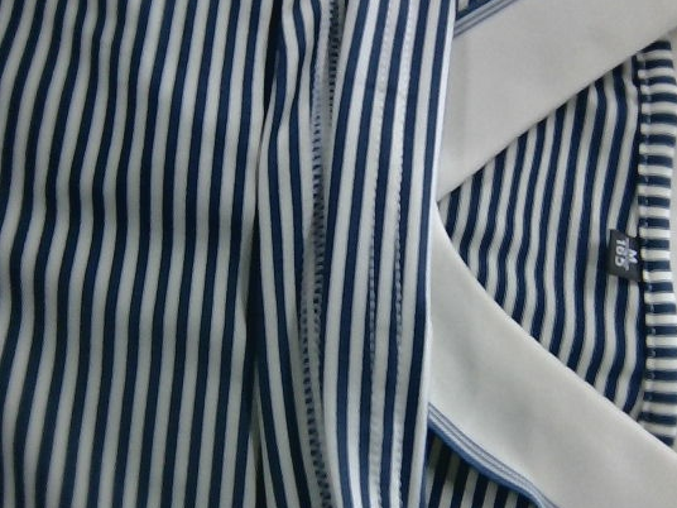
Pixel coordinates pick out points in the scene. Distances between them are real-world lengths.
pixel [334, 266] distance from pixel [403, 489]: 2.4in
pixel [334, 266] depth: 6.0in
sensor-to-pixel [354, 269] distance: 6.0in
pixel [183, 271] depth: 6.3in
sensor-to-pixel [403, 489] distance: 6.0in
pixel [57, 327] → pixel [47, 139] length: 2.0in
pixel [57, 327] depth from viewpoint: 6.1in
